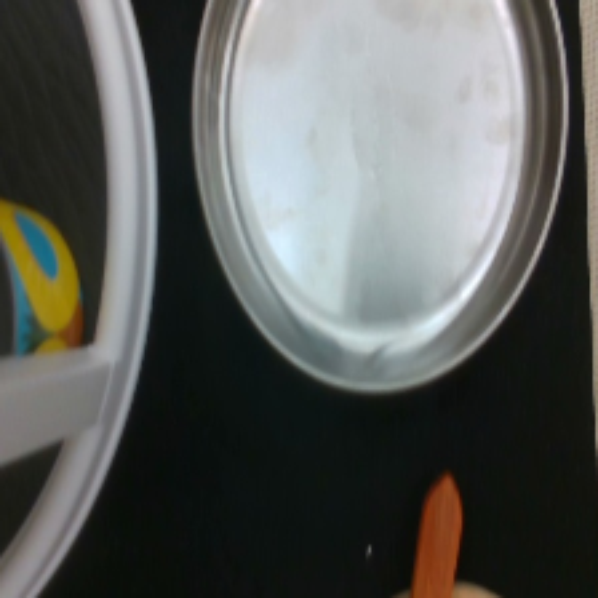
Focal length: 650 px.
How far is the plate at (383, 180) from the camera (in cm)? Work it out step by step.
Physical span ≈ 15.8 cm
Edge pixels: (201, 197), (556, 197)
Span in pixels = 556 - 201 = 355 px
Depth = focal length × physical span / span in pixels = 650 × 15.8 / 355 = 28.9 cm
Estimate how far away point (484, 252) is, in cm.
29.8
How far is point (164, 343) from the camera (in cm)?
30.9
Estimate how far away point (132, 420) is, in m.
0.310
